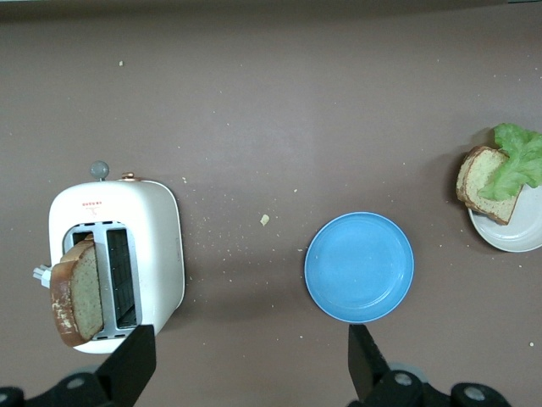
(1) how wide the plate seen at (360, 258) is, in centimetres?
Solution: 19.8 centimetres
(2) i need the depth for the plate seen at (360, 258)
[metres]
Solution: 0.593 metres
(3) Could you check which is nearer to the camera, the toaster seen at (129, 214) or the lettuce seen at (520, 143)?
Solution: The toaster
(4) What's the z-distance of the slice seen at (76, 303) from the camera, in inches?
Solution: 13.8 inches
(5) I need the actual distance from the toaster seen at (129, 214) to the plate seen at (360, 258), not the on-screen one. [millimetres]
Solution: 393 millimetres
